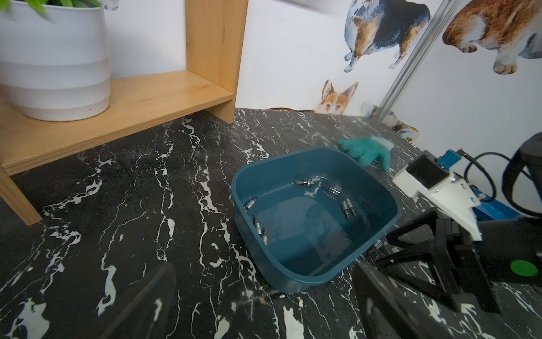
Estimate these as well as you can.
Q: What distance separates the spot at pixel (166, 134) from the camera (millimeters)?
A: 385
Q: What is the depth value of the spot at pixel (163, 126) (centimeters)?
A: 40.1
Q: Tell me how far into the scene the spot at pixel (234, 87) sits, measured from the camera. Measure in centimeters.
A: 42.4
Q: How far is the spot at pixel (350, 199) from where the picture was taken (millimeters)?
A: 365
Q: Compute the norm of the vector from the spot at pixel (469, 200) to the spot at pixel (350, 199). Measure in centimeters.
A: 16.6
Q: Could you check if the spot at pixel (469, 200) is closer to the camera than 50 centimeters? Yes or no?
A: yes
